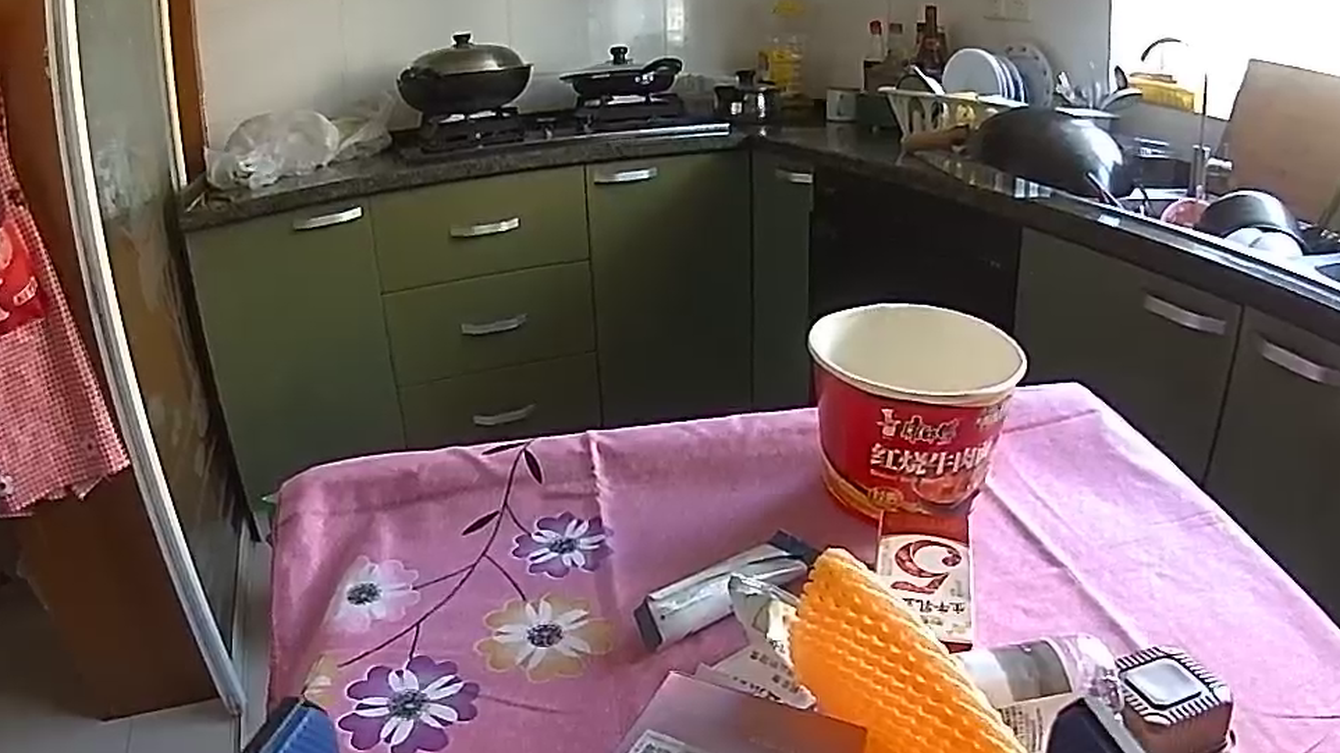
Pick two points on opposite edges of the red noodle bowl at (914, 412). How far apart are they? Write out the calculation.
Real span: about 11.7 cm
Edges: (819, 418), (1012, 394)
Span in pixels = sqrt((1012 - 819)^2 + (418 - 394)^2) = 194 px
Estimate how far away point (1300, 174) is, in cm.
108.1
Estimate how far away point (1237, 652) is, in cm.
40.0
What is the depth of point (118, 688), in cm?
127.6
